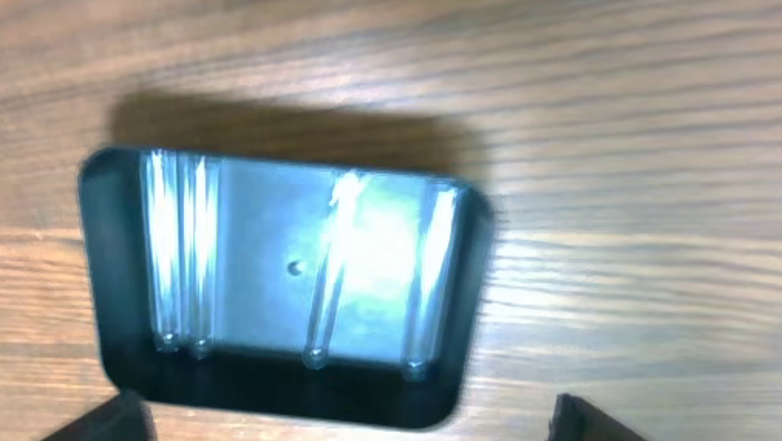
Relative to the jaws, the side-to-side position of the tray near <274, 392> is 0.042 m left.
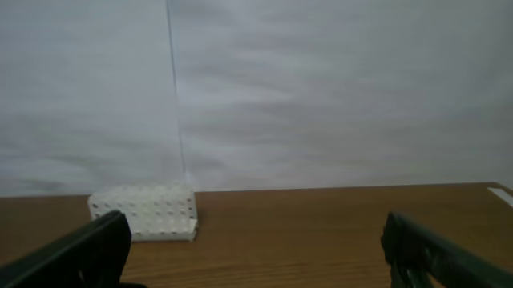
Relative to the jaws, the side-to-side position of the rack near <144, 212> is 0.206 m left.
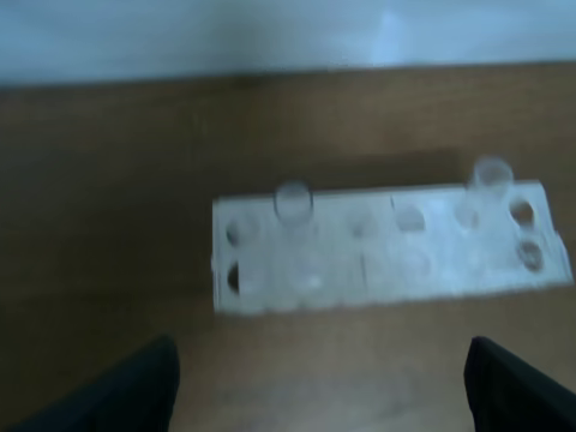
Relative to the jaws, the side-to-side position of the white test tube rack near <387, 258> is 0.028 m right.
